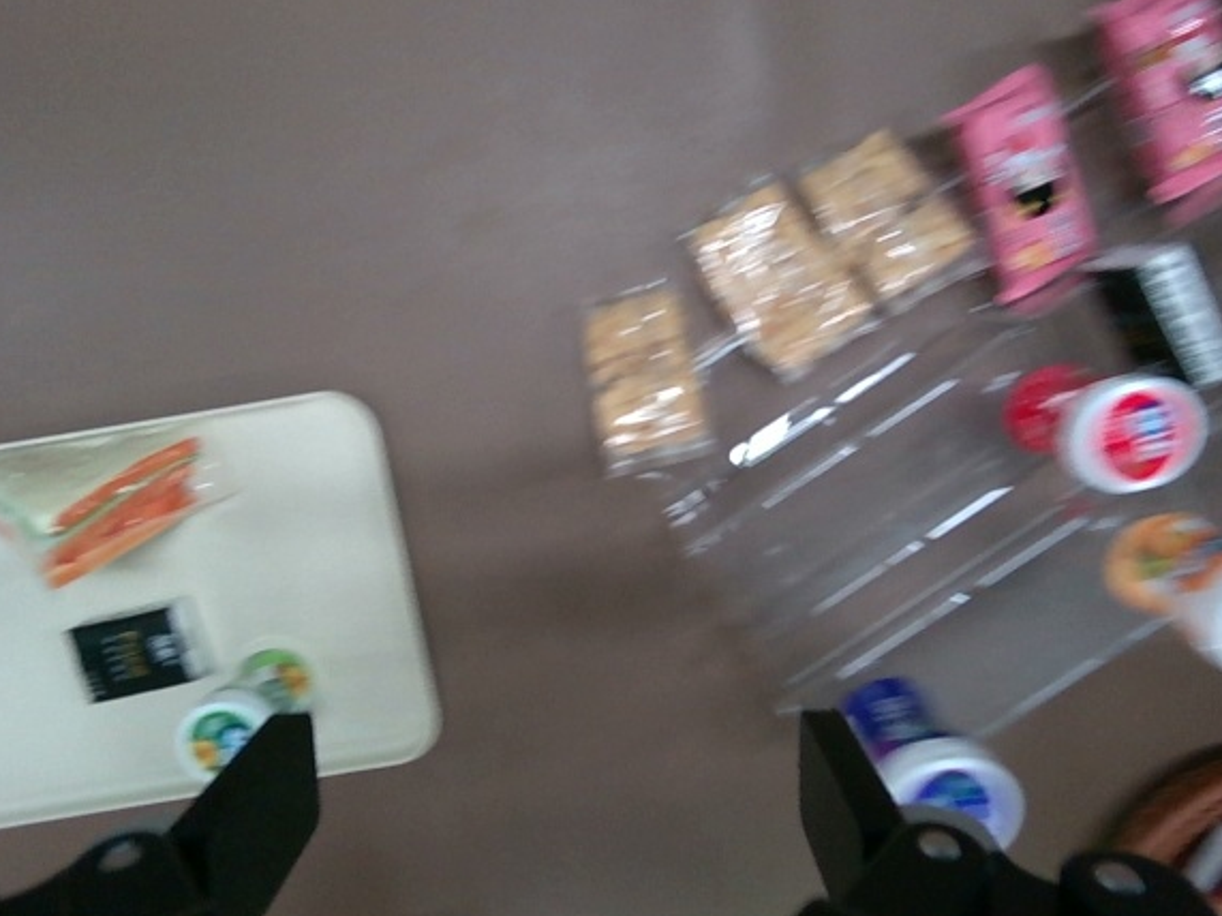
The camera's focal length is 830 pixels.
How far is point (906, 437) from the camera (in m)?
0.56
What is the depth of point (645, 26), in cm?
51.4
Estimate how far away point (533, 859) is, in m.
0.61
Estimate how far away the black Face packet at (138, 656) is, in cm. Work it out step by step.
Physical span ~ 5.5 cm
Endpoints: (127, 612), (148, 690)
Apparent span = sqrt((148 - 127)**2 + (690 - 612)**2) = 81 px
Distance from the camera = focal length * physical span / apparent span = 830 * 5.5 / 81 = 56.4 cm
